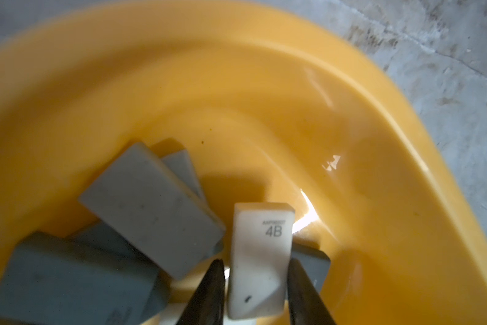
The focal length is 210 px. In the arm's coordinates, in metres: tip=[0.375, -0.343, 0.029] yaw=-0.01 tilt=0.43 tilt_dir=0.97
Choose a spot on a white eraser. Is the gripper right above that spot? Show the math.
White eraser: pixel (261, 248)
Where the gripper would land: (257, 269)
Offset right in the image ≈ -0.001 m
Offset up in the image ≈ 0.016 m
Image right, in the arm's axes = (cos(yaw), sin(yaw)) = (cos(-0.01), sin(-0.01)) = (1.000, -0.010)
Image up, in the arm's axes = (-sin(yaw), cos(yaw)) = (0.010, 1.000)
Move = offset right × image right + offset up × image up = -0.001 × (1.000, -0.010) + 0.016 × (0.010, 1.000) = (-0.001, 0.016) m
Target = tip + move = (0.375, -0.343) + (-0.001, 0.016) = (0.374, -0.327) m
Distance to move = √((-0.001)² + 0.016²) = 0.016 m
Lined up (within 0.02 m)? 0.016 < 0.02, so yes
